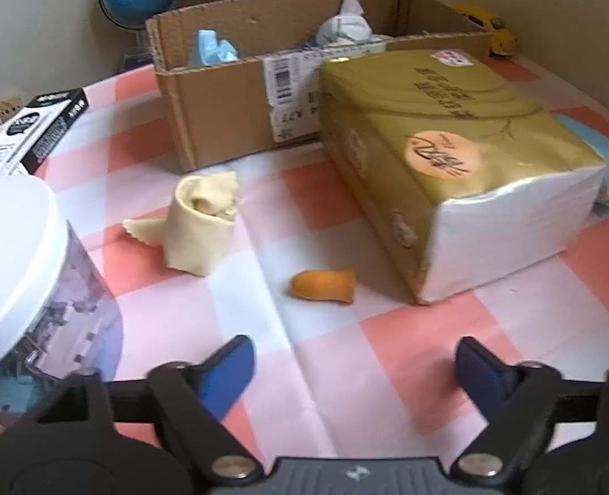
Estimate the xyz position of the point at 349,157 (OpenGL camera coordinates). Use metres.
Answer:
(0.023, 0.046, -0.212)

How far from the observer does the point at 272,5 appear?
311 mm

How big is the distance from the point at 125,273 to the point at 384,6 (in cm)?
31.6

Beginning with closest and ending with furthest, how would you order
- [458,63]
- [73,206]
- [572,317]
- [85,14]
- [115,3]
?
[572,317]
[458,63]
[73,206]
[115,3]
[85,14]

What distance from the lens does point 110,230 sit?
0.228 meters

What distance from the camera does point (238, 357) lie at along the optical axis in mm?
133

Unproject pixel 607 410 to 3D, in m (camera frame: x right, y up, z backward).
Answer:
(0.060, -0.034, -0.064)

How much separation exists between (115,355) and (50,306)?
0.166 feet

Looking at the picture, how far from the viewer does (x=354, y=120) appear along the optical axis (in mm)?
191

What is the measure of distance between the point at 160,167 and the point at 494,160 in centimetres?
20.7

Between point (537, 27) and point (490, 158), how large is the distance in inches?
12.84

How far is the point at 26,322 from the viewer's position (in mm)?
114

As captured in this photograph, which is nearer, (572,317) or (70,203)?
(572,317)

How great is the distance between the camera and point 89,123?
1.063 ft

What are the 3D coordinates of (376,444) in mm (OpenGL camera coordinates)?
(24, -71, -138)

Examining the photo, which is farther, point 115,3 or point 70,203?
point 115,3

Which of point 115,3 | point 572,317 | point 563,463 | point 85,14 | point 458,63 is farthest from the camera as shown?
point 85,14

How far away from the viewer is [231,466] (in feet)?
0.205

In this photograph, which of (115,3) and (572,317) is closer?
(572,317)

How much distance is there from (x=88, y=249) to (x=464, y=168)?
0.657 feet

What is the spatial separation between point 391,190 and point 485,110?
6.1 centimetres

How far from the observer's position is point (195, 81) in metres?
0.208

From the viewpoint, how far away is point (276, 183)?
0.793ft
